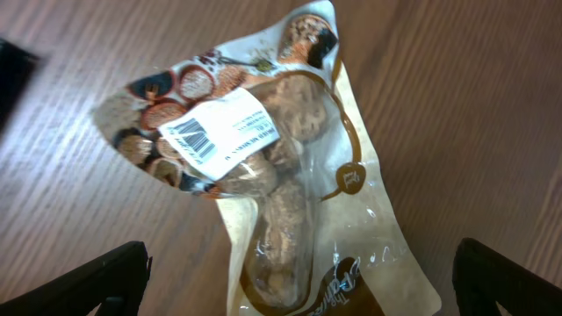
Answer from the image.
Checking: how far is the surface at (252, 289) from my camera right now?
157 millimeters
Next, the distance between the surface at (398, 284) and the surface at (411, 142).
108 millimeters
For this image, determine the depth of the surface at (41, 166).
169 millimeters
